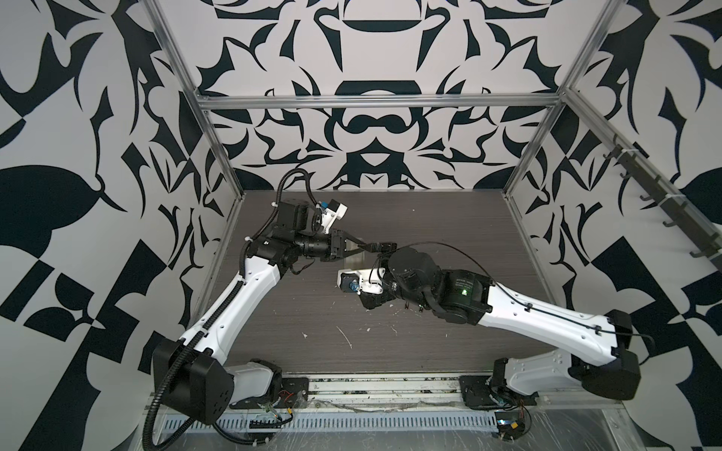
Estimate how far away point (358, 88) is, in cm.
94.2
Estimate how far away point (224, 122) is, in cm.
102.3
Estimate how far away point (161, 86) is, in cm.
80.9
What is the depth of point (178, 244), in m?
0.882
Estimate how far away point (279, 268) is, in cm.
53.9
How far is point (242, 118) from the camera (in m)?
1.016
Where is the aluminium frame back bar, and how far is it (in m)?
(372, 102), 0.957 m
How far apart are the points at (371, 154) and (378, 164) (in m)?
0.061
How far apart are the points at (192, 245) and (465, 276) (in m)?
0.882
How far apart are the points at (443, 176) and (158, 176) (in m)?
1.010
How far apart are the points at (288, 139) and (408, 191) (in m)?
0.559
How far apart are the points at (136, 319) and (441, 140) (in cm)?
109.7
